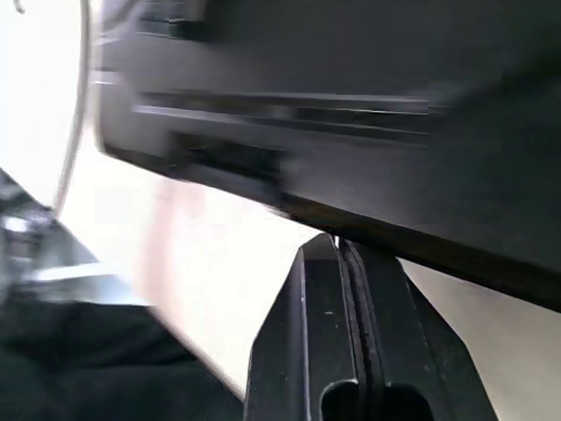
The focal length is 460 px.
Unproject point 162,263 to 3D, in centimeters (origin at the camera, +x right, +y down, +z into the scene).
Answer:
(-5.2, 2.3, 20.1)

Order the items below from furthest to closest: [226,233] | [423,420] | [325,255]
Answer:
[226,233], [325,255], [423,420]

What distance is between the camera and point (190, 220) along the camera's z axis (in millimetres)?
178

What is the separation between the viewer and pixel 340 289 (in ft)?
0.231

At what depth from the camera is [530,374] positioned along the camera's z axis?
82 mm

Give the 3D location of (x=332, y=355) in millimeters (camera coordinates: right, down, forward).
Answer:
(7, 19, 61)

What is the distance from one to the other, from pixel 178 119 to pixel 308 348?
0.066m

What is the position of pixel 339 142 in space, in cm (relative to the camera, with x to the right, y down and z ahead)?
(1.0, -1.2, 8.0)

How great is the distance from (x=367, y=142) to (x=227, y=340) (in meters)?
0.112

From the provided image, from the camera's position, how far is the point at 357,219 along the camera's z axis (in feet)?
0.264

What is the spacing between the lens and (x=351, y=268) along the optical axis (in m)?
0.076

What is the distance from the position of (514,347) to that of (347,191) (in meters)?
0.041

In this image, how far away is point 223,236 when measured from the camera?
0.522 ft

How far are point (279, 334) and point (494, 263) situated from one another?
0.110ft

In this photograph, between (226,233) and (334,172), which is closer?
(334,172)

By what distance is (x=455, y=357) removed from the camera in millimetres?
62

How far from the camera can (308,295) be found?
0.070 m

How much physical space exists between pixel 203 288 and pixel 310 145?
108 mm

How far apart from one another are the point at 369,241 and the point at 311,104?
2.7 centimetres

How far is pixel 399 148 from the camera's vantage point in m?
0.073

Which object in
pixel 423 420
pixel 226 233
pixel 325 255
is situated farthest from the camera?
pixel 226 233

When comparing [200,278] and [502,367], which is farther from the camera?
[200,278]
